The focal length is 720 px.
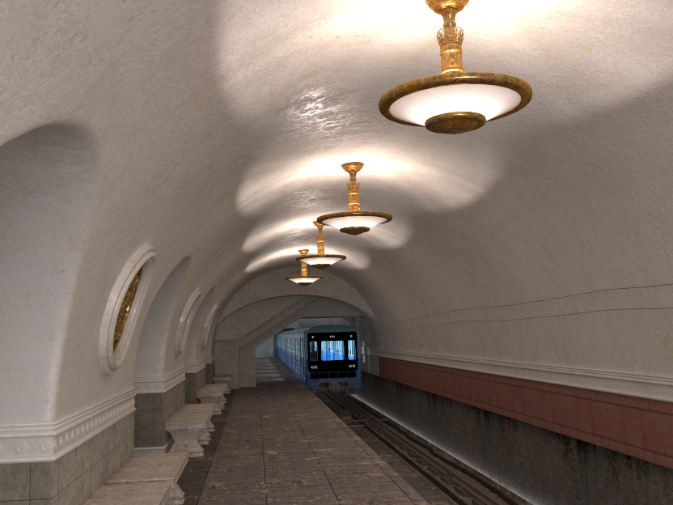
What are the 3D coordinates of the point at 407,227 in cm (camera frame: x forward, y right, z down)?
(1305, 128, -46)

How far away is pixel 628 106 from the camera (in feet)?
19.0

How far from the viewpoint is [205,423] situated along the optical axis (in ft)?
36.2

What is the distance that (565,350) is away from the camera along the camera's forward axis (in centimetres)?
983

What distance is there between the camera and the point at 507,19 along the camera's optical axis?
517cm

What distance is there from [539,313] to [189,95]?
723cm

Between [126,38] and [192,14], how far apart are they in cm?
48

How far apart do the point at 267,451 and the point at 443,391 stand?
6.24 meters

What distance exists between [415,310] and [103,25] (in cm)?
1532

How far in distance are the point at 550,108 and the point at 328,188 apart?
5130 mm

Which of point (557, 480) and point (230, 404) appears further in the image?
point (230, 404)

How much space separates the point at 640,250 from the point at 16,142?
5.94m

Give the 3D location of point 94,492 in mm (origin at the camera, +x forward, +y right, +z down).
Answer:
(6067, -2040, 2018)

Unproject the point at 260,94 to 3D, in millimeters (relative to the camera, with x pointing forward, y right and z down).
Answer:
(5667, -602, -1258)

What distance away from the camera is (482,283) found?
12263 mm

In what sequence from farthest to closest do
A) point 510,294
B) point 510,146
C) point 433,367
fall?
point 433,367 → point 510,294 → point 510,146

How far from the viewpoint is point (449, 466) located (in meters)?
15.0

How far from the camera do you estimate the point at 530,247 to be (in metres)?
9.64

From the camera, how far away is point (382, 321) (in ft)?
75.3

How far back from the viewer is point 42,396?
488cm

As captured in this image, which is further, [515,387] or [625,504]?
[515,387]

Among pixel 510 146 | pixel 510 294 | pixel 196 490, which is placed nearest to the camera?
pixel 510 146
